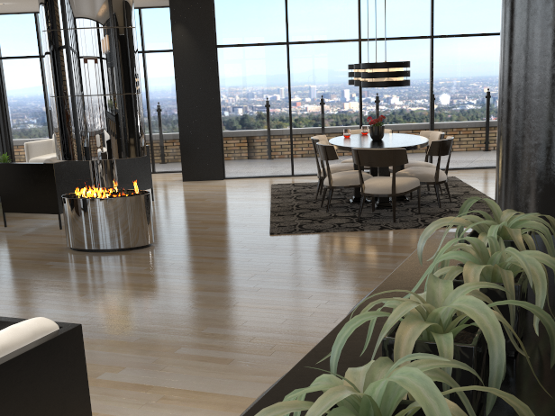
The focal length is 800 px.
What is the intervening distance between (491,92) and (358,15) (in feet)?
7.81

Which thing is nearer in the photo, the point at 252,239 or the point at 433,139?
the point at 252,239

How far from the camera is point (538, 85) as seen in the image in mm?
3487

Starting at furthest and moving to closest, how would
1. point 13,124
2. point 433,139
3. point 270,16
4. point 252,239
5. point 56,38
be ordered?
point 13,124 > point 270,16 > point 433,139 > point 252,239 > point 56,38

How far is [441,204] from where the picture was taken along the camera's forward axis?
9521 mm

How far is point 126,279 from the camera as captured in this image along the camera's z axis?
6666 millimetres

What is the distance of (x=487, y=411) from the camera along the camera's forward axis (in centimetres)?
119

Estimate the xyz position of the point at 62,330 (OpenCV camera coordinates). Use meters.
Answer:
(-0.79, 0.45, 2.90)

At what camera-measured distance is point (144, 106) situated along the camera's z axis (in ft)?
45.5

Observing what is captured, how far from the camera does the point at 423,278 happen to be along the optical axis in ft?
5.62

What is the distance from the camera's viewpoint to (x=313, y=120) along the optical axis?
12.7 m

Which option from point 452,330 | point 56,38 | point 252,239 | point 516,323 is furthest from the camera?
point 252,239

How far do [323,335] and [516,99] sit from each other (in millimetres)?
2079

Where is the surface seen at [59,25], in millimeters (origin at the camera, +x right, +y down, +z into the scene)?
(-1981, -1640, 7460)

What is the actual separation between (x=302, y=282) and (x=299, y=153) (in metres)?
6.62

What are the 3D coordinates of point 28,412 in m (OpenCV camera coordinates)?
(-0.86, 0.71, 2.70)

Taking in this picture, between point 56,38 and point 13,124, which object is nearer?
point 56,38

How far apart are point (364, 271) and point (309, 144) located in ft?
20.9

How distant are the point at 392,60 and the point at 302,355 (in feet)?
28.3

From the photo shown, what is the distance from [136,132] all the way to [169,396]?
4023 millimetres

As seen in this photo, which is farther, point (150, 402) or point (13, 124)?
point (13, 124)

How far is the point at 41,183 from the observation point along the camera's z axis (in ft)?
29.8

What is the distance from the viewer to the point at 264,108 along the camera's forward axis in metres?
12.7
